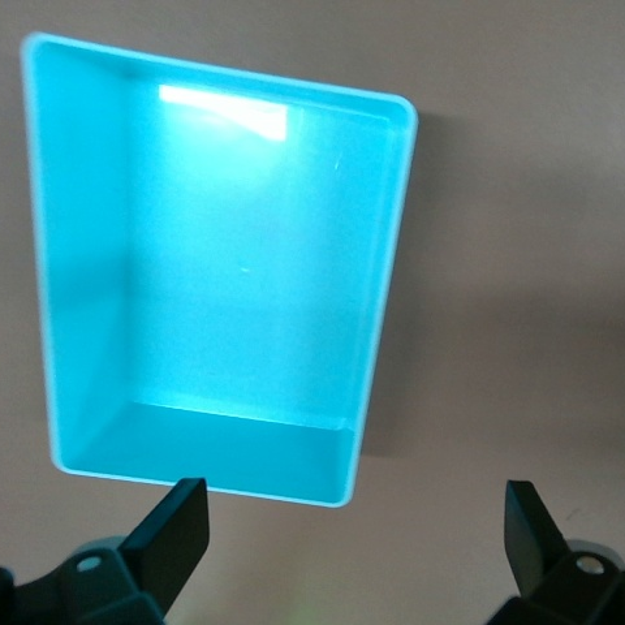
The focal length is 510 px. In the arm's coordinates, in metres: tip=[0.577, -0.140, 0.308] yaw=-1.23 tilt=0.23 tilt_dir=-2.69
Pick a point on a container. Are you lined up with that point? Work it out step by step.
Container: pixel (216, 261)
Where the gripper would land: (367, 281)
Error right in the image ≈ -0.135 m
Error up in the image ≈ 0.021 m
Image right, in the arm's axes = (cos(yaw), sin(yaw)) = (cos(-1.23), sin(-1.23)) = (0.334, -0.942)
Image up, in the arm's axes = (-sin(yaw), cos(yaw)) = (0.942, 0.334)
Move = error right · image right + error up · image up = -0.135 · (0.334, -0.942) + 0.021 · (0.942, 0.334) = (-0.025, 0.134) m
New position = tip + move = (0.577, -0.140) + (-0.025, 0.134) = (0.552, -0.006) m
Distance to move = √((-0.025)² + 0.134²) = 0.136 m
Lined up (within 0.02 m)? 0.136 ≥ 0.02, so no
